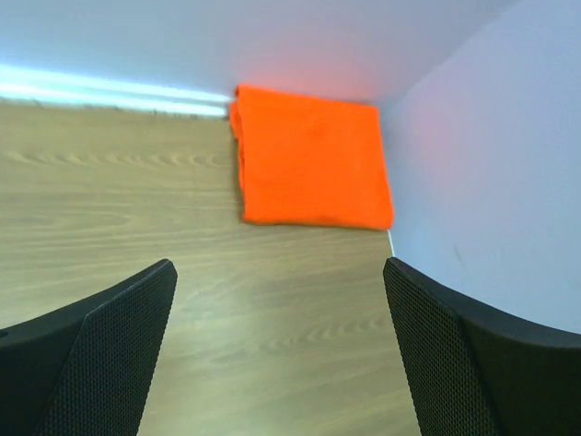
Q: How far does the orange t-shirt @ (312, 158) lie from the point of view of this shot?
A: The z-distance from the camera to the orange t-shirt @ (312, 158) is 51.0 cm.
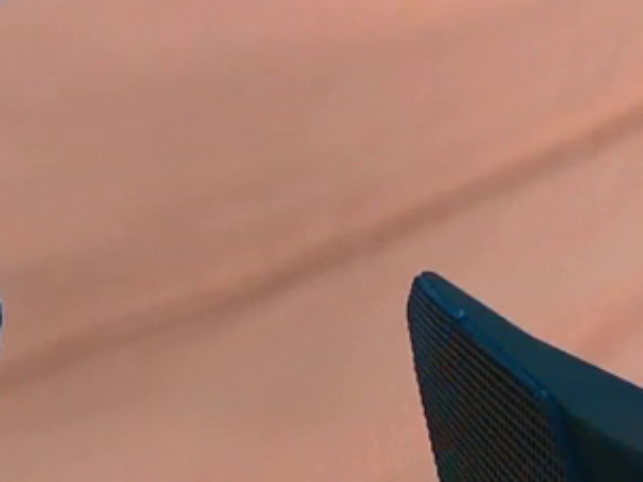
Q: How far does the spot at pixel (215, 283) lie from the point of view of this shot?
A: The z-distance from the camera to the spot at pixel (215, 283) is 27.8 cm.
